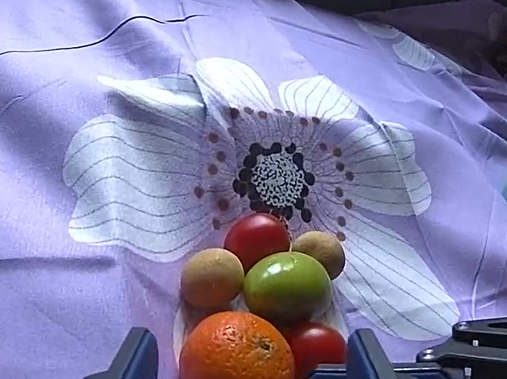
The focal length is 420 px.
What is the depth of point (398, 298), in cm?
21.9
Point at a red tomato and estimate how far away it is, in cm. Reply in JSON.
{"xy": [258, 237], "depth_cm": 19.3}
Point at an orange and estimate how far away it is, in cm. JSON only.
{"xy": [236, 366], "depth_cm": 13.3}
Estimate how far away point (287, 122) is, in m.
0.247
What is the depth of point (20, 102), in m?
0.194
